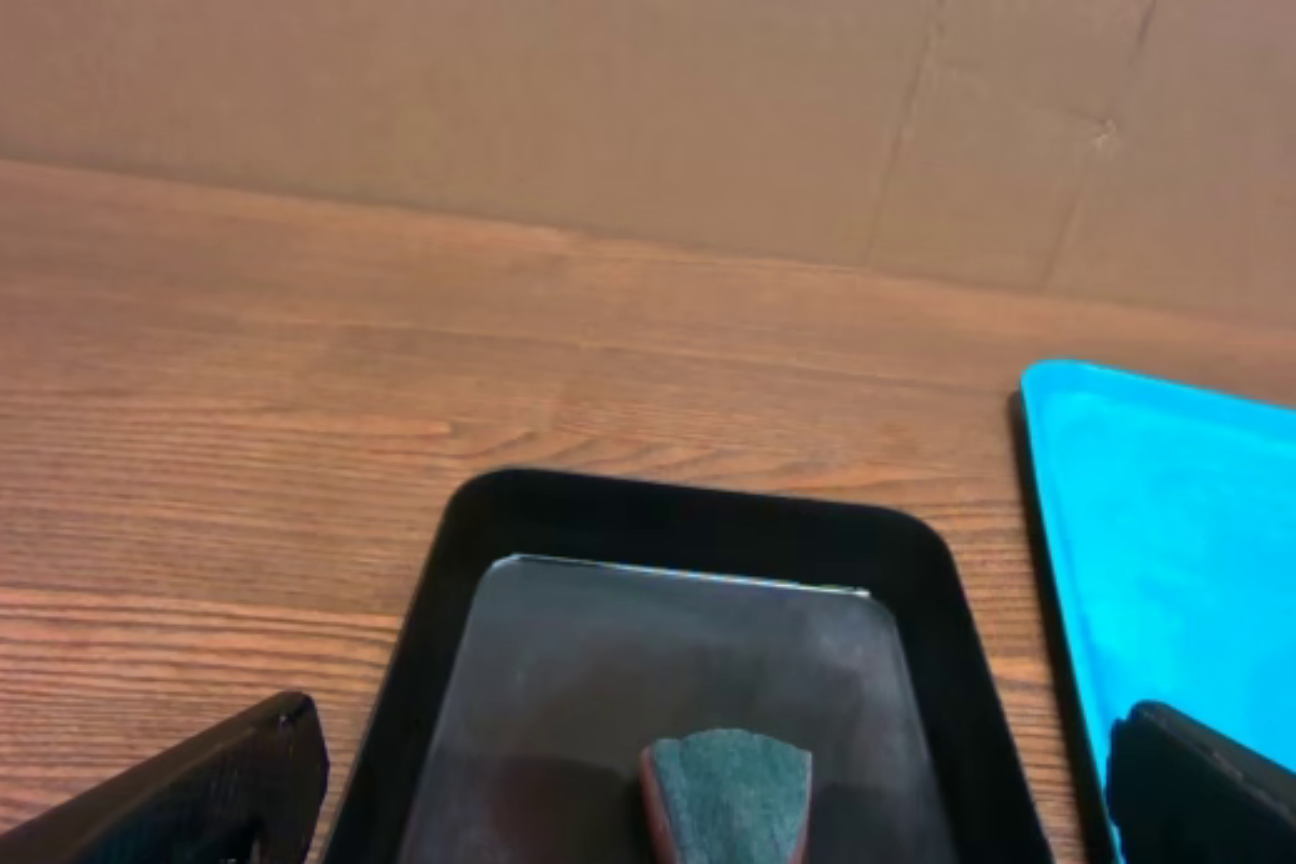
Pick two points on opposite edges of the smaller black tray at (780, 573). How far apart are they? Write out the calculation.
Real size: about 18.8 cm
Edges: (385, 684), (992, 684)
Apparent size = 992 - 385 = 607 px
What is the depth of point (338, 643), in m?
0.281
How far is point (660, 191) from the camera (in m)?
0.581
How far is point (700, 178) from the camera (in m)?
0.576
